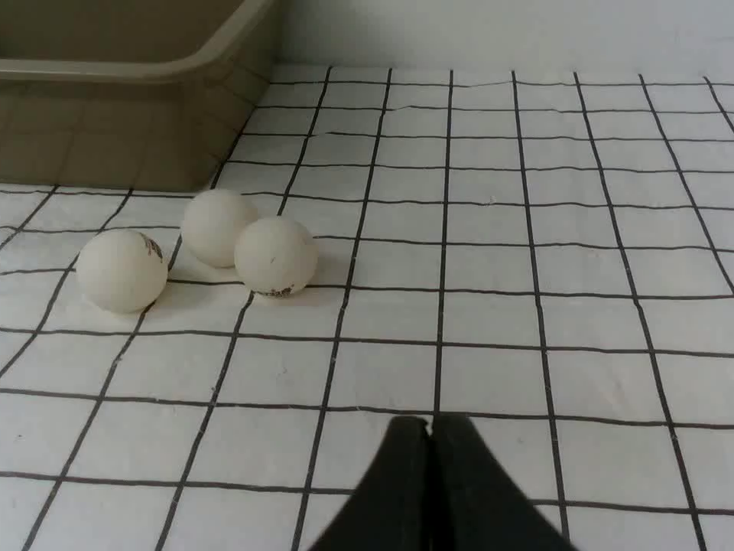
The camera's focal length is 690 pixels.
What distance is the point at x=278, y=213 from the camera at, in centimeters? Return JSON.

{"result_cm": 40.8}

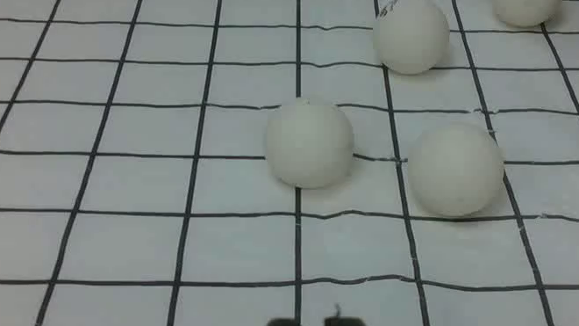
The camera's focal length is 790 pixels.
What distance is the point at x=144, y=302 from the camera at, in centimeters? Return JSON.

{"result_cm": 30.1}

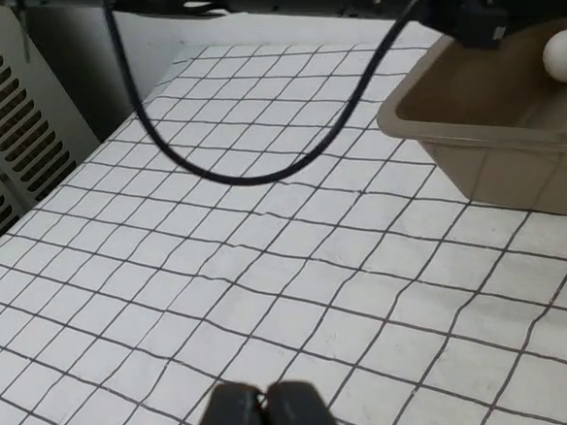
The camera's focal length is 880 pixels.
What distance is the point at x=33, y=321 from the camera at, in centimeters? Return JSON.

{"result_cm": 81.3}

